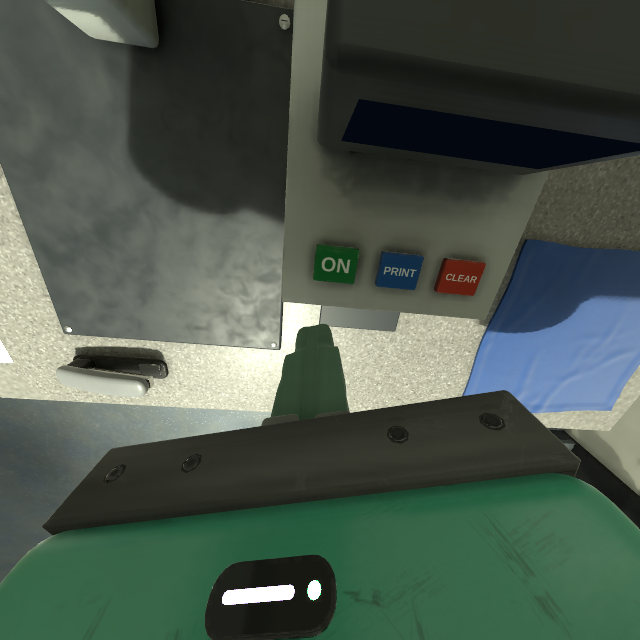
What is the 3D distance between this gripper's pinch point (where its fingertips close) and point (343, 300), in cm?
7.8

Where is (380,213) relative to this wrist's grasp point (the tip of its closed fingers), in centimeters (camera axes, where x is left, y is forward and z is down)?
(-5.1, 3.8, -9.7)

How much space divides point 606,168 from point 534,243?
4.55 inches

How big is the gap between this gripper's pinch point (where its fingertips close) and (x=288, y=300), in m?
0.08

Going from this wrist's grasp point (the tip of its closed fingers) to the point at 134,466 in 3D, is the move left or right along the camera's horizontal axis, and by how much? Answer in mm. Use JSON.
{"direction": "left", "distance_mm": 45}

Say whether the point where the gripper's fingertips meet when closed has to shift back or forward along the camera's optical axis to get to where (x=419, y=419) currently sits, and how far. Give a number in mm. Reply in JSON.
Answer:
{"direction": "back", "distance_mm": 95}

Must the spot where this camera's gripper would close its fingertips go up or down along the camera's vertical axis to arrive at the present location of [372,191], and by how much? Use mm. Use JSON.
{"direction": "up", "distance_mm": 111}

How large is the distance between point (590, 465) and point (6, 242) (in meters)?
2.88

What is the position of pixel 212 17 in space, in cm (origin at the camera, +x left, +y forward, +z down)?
(10.7, 23.8, -30.1)

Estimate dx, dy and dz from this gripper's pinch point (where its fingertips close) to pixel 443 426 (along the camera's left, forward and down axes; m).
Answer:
(-0.030, -0.098, 0.012)

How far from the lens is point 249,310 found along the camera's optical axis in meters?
0.37

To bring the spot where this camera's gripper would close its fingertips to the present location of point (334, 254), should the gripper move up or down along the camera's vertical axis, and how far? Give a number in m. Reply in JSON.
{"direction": "up", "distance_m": 0.065}

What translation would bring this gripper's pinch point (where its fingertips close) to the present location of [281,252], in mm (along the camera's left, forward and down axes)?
(52, 182, -106)

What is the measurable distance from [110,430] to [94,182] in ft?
6.83

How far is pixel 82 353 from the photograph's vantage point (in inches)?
15.88

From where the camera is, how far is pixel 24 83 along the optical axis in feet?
0.83

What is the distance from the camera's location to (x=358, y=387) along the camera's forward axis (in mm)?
454

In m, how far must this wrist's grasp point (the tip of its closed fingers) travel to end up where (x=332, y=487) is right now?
0.11

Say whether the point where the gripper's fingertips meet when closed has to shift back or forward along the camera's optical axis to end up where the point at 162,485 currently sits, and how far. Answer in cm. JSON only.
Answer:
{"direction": "back", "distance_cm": 9.7}

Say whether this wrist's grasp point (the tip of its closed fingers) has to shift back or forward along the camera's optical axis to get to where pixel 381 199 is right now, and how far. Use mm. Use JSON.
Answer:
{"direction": "forward", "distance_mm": 34}
